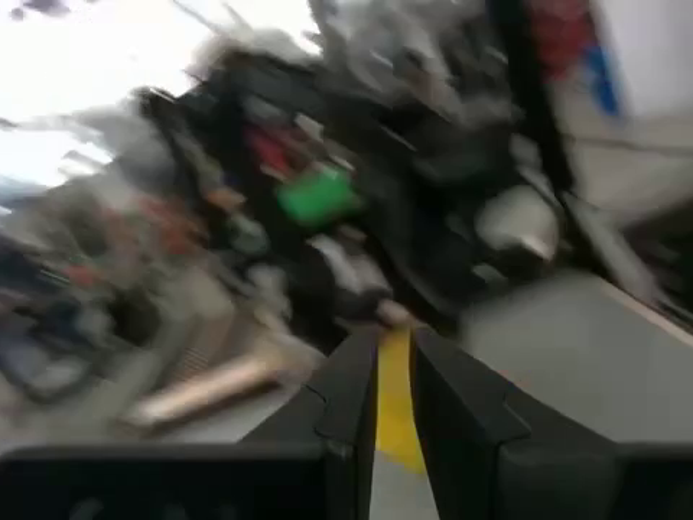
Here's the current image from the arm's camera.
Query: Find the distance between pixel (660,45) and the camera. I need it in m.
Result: around 3.100 m
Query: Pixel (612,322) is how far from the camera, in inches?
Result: around 19.6 in
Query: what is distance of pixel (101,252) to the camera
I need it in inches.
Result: around 148.0 in
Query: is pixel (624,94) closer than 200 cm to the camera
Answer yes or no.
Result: no
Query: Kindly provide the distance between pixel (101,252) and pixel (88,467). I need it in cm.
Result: around 420.5 cm
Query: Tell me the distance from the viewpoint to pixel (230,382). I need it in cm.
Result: around 76.8 cm
